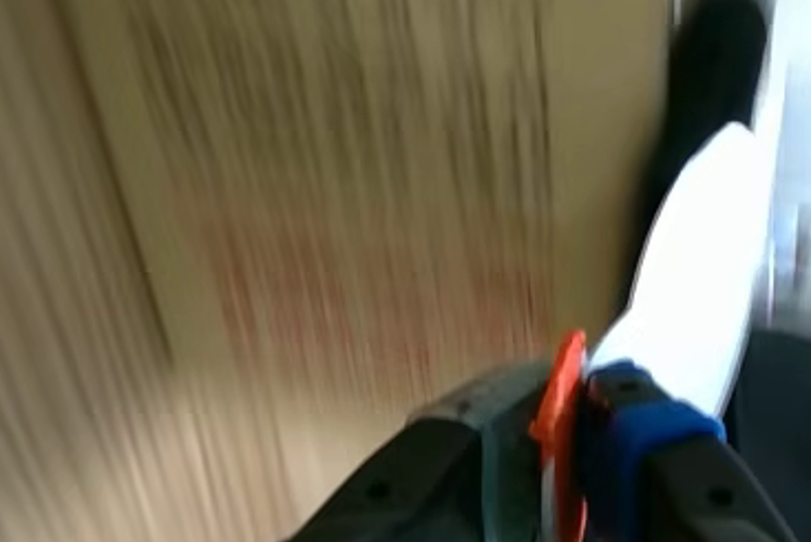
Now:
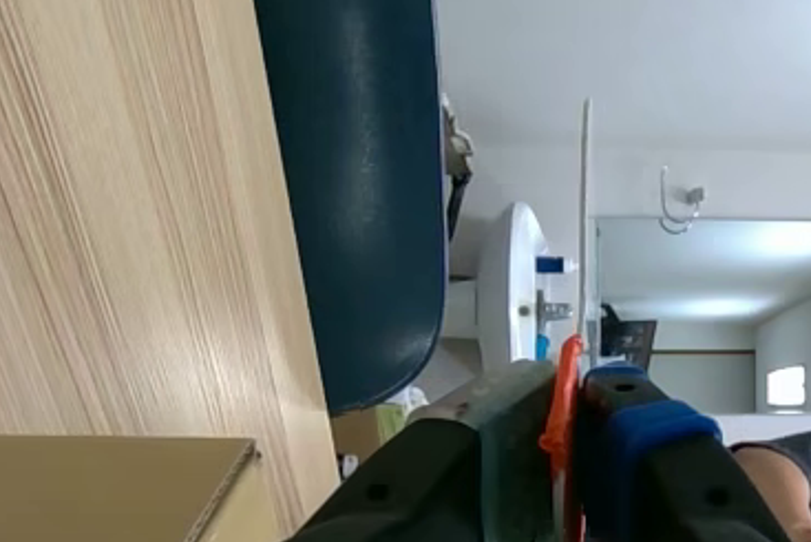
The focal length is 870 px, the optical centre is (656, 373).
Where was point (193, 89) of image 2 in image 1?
out of view
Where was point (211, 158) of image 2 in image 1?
out of view
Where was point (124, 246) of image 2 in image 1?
out of view
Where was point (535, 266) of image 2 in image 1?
hidden
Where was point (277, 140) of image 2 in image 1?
out of view
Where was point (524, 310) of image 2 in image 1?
hidden
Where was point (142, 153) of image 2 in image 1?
out of view
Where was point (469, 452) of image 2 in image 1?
on the gripper
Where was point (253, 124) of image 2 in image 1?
out of view
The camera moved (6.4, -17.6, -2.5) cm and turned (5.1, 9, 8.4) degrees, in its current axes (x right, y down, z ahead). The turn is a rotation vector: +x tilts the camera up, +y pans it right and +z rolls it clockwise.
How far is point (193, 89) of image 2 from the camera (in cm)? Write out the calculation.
In image 1: out of view, so can't triangulate
Depth ≈ 38.0 cm
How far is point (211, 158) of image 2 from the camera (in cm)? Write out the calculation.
In image 1: out of view, so can't triangulate
Depth ≈ 39.9 cm
